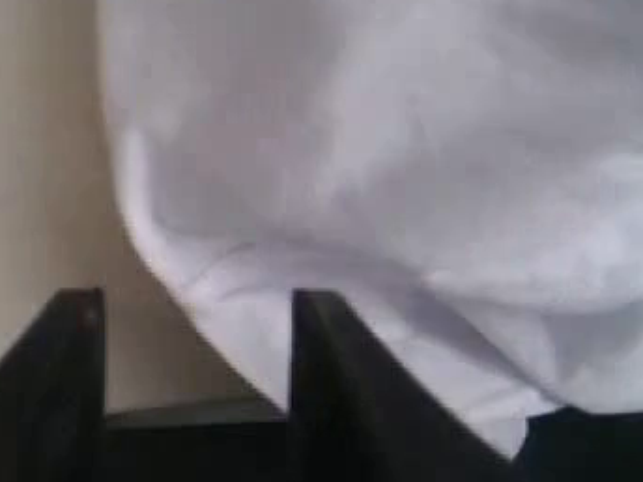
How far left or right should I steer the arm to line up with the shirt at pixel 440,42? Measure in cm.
5.7 cm to the right
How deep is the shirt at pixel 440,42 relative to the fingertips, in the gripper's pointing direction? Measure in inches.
4.2 in
